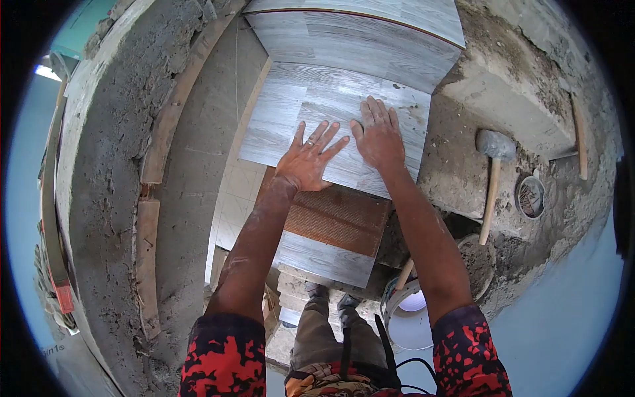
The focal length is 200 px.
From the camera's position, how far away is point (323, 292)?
1110 millimetres

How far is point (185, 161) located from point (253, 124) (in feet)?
0.662

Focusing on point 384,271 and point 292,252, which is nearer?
point 292,252

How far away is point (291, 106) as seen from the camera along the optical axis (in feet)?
1.381

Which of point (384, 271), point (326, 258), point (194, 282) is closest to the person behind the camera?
point (194, 282)

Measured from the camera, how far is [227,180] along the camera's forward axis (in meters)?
3.241

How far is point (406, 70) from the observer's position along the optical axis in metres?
0.324

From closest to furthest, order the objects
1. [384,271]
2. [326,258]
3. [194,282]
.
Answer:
1. [194,282]
2. [326,258]
3. [384,271]

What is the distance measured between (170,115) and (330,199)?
0.482m

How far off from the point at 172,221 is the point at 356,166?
369mm

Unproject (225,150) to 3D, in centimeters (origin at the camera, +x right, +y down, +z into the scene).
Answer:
(-19.6, -12.1, 39.2)

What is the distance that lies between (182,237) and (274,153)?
0.863ft

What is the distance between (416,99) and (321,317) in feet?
2.612

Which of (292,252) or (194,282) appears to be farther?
(292,252)

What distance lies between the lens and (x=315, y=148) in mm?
393

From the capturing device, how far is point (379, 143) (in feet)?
1.161

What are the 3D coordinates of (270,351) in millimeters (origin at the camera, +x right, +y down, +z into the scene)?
(-613, 1891, 2123)

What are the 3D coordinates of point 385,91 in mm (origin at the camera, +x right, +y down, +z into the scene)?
(151, -260, 388)

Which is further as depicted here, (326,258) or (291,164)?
(326,258)

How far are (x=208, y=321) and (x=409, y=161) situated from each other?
43.9cm

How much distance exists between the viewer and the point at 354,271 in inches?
22.77

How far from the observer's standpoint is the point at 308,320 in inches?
27.27

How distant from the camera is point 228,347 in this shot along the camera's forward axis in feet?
0.506
